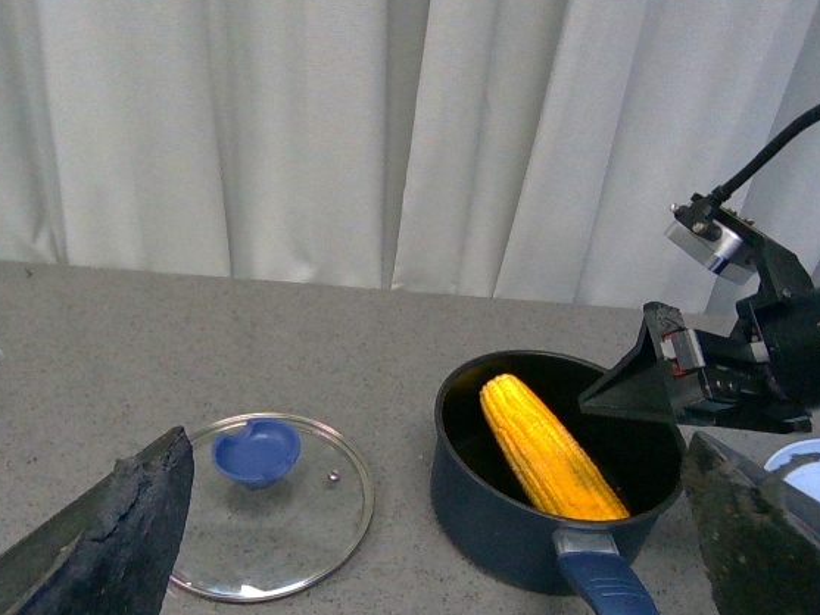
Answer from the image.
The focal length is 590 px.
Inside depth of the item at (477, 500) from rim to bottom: 8 centimeters
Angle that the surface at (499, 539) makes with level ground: 84°
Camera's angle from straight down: 60°
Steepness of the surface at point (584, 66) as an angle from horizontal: 87°
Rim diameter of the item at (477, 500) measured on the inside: 16 centimeters
